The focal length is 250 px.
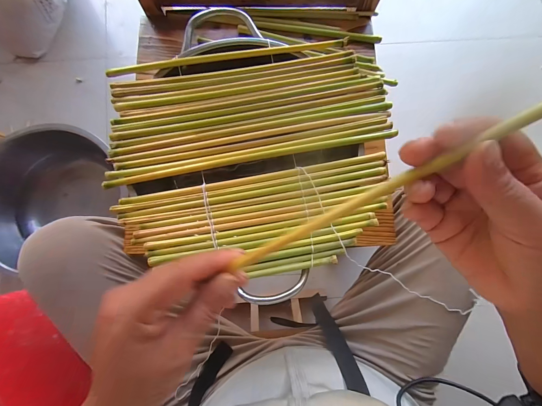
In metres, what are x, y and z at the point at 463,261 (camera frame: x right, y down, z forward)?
(0.134, 0.041, 0.177)

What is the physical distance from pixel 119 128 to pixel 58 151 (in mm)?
742

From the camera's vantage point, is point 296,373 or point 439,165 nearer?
point 439,165

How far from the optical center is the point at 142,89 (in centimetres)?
29.9

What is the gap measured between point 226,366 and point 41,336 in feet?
0.876

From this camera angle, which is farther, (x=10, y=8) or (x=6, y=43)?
(x=6, y=43)

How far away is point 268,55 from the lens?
0.312 m

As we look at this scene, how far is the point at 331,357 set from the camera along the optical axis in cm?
33.3

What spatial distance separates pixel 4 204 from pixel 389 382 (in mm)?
956

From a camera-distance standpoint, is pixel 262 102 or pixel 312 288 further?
pixel 312 288

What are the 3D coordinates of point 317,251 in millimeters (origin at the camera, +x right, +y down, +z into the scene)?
(49, 51, 267)

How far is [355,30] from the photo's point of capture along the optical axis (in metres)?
0.406

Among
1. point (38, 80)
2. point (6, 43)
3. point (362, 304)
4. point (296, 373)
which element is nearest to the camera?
point (296, 373)

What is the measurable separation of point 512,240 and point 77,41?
4.031 ft

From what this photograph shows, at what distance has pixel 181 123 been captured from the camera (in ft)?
1.052

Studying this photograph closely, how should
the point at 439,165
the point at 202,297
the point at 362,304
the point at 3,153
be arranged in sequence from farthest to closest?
the point at 3,153 > the point at 362,304 > the point at 202,297 > the point at 439,165

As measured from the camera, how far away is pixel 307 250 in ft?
0.876

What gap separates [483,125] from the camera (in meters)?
0.134

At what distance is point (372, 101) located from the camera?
29.7cm

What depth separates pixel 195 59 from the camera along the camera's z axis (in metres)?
0.309

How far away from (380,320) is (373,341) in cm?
3.3

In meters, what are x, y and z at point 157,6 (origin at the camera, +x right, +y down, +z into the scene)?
(-0.172, -0.299, 0.387)

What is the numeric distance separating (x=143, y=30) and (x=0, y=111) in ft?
2.915
